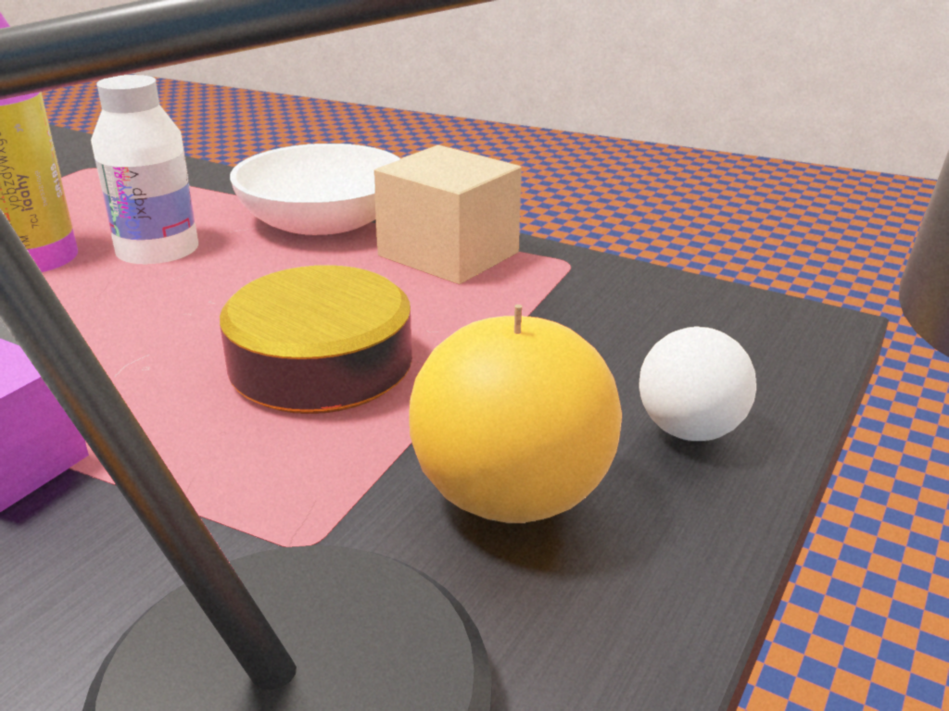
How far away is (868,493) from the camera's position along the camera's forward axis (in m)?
1.379

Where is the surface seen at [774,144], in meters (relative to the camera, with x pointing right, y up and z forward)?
(0.907, 0.638, 2.741)

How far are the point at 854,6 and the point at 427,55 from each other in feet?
4.375

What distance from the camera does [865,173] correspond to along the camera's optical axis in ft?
8.667

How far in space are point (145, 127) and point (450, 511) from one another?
0.958ft

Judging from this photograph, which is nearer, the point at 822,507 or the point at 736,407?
the point at 736,407

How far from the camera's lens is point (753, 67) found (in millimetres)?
2662

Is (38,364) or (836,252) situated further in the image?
(836,252)

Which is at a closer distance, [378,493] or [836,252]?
[378,493]

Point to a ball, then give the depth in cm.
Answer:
(698, 384), 34.9 cm

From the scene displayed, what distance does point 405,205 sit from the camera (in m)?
0.502

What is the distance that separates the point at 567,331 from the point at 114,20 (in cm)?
19.4

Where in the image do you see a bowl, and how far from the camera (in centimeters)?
(311, 182), 60.8 centimeters

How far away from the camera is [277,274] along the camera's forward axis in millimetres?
430

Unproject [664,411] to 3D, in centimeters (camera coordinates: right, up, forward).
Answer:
(7.5, -2.2, 35.9)

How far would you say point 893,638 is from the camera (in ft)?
3.722

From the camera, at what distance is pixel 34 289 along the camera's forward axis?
7.38 inches

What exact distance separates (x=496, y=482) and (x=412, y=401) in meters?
0.044

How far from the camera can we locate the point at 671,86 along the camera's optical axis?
2.785 m
